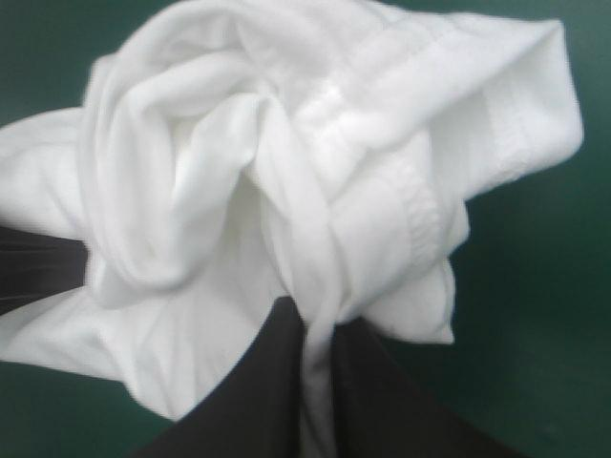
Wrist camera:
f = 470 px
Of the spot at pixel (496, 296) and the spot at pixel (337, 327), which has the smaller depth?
the spot at pixel (337, 327)
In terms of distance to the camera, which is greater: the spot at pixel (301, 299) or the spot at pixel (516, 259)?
the spot at pixel (516, 259)
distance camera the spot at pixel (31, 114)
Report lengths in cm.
26.2 cm
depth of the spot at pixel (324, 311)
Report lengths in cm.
10.5 cm
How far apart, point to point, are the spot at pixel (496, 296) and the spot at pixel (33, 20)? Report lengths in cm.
25.8 cm
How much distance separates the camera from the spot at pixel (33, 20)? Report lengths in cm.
24.9 cm
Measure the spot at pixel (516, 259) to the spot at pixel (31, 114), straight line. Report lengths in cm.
25.3 cm
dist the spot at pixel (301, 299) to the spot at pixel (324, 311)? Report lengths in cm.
0.6 cm
